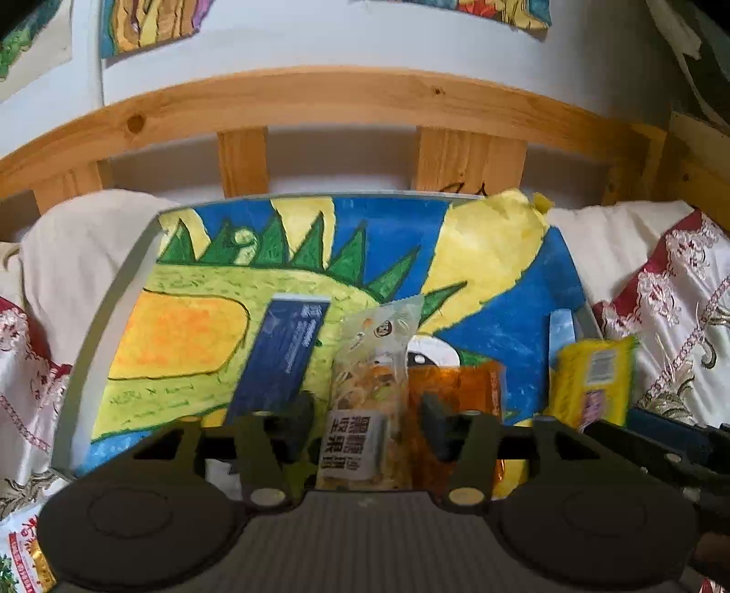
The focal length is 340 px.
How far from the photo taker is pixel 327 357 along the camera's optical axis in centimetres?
21.6

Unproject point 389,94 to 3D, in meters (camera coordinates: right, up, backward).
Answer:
(0.019, 0.197, -0.252)

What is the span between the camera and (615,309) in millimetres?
218

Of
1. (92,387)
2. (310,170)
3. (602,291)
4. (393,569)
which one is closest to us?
(393,569)

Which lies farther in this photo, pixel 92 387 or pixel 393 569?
pixel 92 387

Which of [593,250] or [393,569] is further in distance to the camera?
[593,250]

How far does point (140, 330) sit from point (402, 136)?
0.958 feet

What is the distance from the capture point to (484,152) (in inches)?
11.65

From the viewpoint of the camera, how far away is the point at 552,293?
22.2 cm

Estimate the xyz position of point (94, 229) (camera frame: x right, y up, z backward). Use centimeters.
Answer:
(-26.9, 8.6, -24.3)

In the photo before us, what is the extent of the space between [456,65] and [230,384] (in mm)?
384

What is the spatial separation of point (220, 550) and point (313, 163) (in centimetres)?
32.1

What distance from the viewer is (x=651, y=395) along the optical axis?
0.157 m

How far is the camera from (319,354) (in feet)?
0.712

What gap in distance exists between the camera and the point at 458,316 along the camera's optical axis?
0.768 feet

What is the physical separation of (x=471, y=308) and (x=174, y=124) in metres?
0.307

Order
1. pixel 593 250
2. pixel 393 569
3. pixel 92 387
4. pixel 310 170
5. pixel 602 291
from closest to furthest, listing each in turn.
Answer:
pixel 393 569 < pixel 92 387 < pixel 602 291 < pixel 593 250 < pixel 310 170

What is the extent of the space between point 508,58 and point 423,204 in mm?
237

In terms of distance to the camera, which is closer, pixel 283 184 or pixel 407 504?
pixel 407 504

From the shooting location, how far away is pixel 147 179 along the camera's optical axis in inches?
10.83

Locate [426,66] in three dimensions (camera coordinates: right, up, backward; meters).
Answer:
(0.064, 0.272, -0.290)

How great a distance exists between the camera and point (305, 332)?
215 mm

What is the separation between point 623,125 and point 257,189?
432 millimetres
